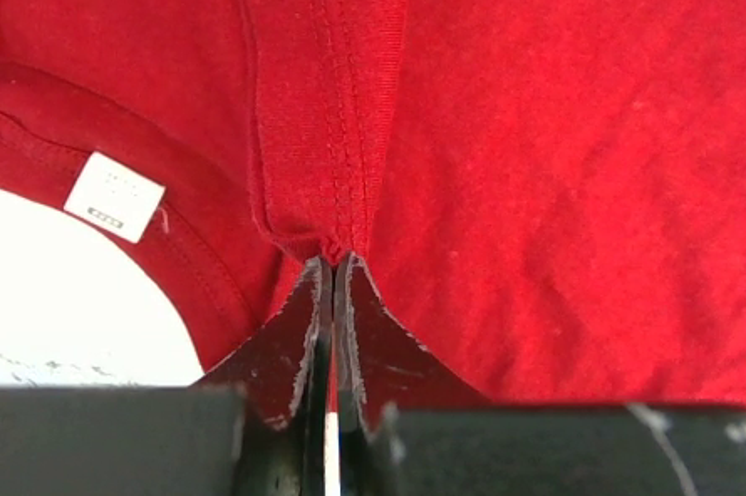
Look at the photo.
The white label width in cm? 2.7 cm
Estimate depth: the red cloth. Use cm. 21.1 cm
